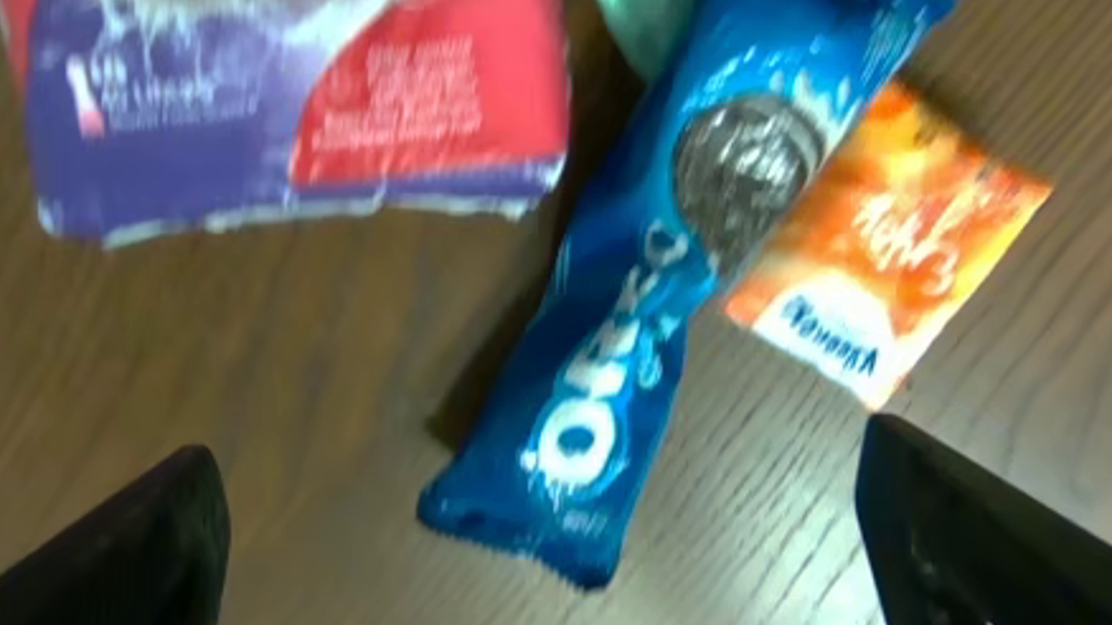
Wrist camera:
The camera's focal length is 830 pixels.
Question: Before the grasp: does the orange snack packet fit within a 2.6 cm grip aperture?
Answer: no

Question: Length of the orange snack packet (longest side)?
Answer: 7.1 cm, roughly.

